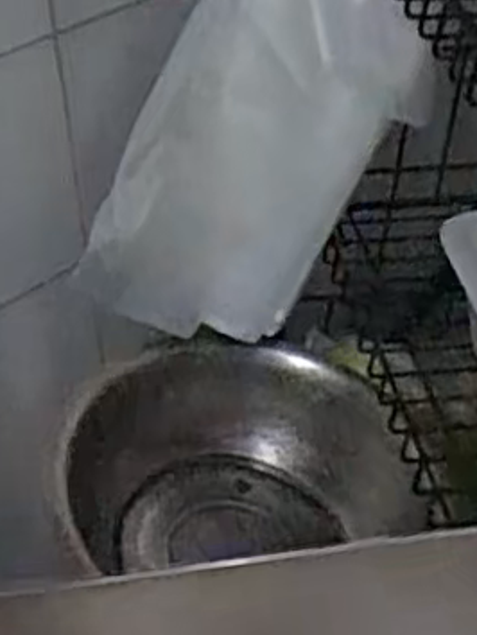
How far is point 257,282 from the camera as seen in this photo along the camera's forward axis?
32.42 inches

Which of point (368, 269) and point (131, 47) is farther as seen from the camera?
point (131, 47)

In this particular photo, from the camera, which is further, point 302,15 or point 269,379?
point 269,379

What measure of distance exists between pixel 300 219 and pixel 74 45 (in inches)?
17.72

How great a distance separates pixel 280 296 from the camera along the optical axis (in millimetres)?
828

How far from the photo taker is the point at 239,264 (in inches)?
32.15

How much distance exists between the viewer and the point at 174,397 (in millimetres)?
893

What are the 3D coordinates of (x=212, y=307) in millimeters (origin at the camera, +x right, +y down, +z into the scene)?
(-20, -8, 839)

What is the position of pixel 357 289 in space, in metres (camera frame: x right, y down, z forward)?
(0.093, -0.022, 0.844)

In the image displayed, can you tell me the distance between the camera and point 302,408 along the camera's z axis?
891mm

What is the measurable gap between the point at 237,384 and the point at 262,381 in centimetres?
2.1

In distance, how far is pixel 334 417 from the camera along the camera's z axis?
2.918 feet

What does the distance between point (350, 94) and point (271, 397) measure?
277 millimetres

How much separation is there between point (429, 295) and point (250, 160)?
7.30 inches

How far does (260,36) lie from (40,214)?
1.542ft

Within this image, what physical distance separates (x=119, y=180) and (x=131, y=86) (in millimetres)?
471

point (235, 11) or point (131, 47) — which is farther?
point (131, 47)

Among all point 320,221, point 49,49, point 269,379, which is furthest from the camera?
point 49,49

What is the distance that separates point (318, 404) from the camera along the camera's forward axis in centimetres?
88.5

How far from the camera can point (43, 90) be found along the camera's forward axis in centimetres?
110.1

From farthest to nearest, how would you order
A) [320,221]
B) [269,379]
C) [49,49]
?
[49,49]
[269,379]
[320,221]

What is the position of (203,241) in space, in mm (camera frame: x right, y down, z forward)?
(-26, -58, 807)

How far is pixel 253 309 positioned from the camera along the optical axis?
837mm
